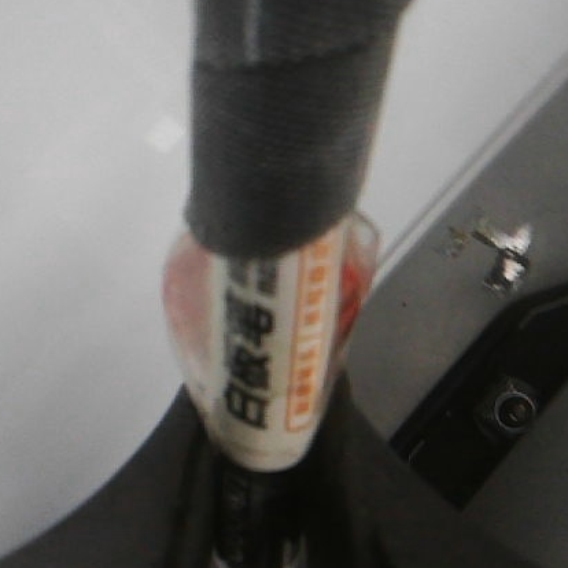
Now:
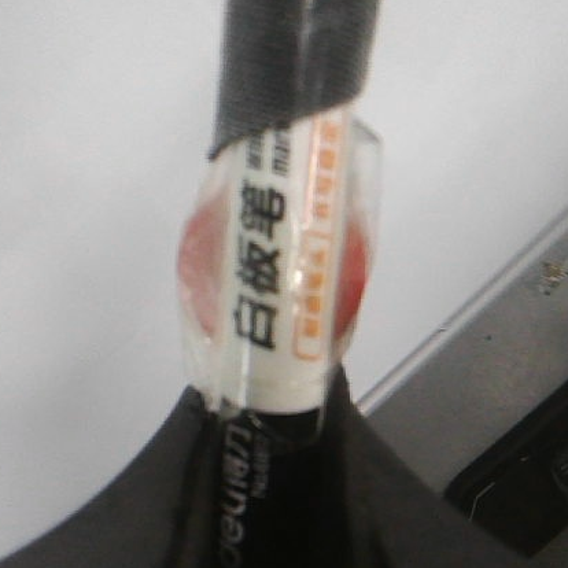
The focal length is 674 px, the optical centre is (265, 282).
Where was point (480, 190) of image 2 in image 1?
hidden
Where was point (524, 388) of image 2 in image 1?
[443, 347]
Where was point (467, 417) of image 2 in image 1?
[393, 382]
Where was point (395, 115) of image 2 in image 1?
hidden
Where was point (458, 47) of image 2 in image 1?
hidden
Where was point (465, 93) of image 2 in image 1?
hidden
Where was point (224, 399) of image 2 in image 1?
moved
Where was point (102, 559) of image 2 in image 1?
on the gripper
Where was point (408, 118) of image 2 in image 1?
hidden
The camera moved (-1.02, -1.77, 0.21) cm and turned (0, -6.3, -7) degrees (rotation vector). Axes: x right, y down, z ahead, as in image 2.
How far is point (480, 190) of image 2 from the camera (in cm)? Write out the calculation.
Same point in image 1: hidden, so can't triangulate
Estimated depth ≈ 30.9 cm
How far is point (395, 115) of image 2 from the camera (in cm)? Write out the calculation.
Same point in image 1: hidden, so can't triangulate
Estimated depth ≈ 26.7 cm
